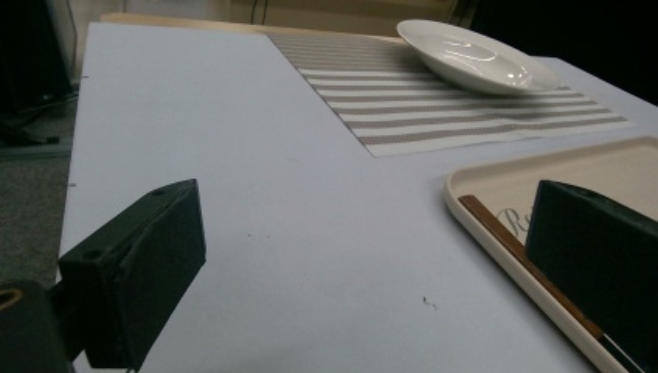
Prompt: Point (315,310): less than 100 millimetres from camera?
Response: Nope

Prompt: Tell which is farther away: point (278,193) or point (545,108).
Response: Point (545,108)

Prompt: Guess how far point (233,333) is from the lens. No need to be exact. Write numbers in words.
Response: One hundred thirty-seven millimetres

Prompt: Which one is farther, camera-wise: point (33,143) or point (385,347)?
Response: Point (33,143)

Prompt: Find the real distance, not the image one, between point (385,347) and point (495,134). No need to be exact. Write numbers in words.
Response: Two hundred sixty-eight millimetres

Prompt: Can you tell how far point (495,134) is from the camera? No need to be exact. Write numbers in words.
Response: Three hundred thirty-seven millimetres

